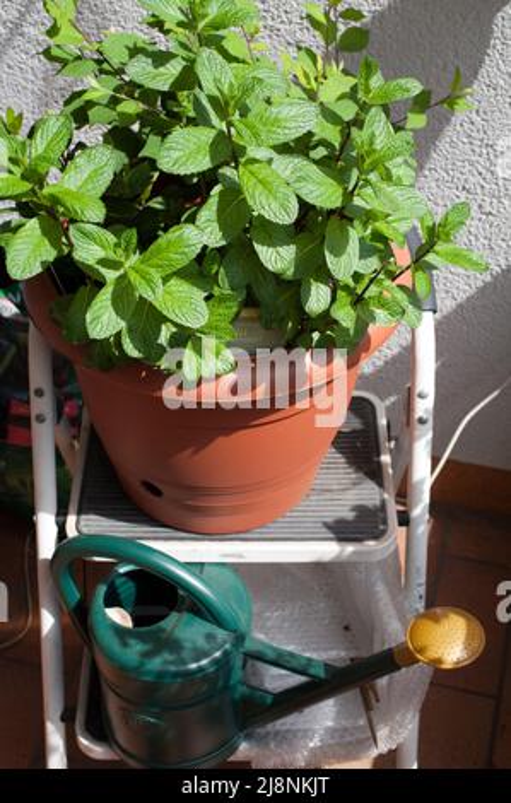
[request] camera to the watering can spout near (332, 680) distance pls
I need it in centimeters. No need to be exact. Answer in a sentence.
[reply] From where the picture was taken, the watering can spout near (332, 680) is about 159 cm away.
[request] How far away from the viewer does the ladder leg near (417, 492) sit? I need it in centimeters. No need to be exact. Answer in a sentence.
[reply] The ladder leg near (417, 492) sits 167 cm from the camera.
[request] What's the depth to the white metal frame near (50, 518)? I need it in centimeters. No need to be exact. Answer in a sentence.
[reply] The camera is separated from the white metal frame near (50, 518) by 166 cm.
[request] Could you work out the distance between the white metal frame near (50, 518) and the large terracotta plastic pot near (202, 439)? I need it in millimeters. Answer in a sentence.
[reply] The vector from the white metal frame near (50, 518) to the large terracotta plastic pot near (202, 439) has a length of 242 mm.
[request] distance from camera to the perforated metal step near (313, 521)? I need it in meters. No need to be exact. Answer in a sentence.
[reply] The perforated metal step near (313, 521) is at a depth of 1.66 m.
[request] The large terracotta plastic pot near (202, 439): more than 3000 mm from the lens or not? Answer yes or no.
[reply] No
